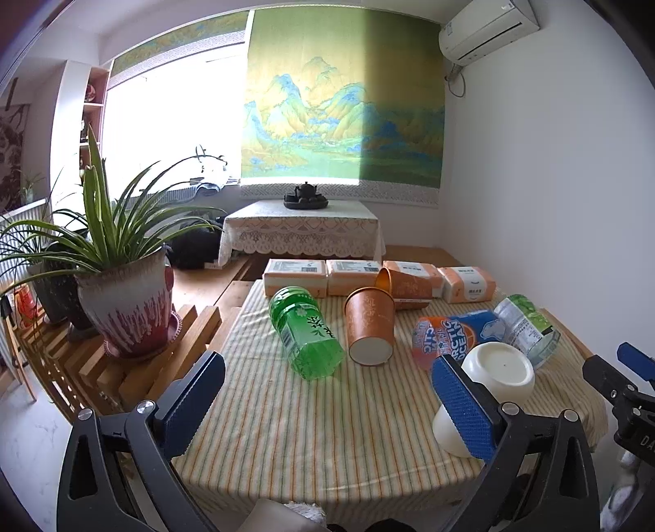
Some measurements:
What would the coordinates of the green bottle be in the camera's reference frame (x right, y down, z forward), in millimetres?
(-15, 78, 256)

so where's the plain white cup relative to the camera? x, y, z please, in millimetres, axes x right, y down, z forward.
(138, 71, 165)

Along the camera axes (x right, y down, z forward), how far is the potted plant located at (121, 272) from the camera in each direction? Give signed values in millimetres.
(-246, -8, 224)

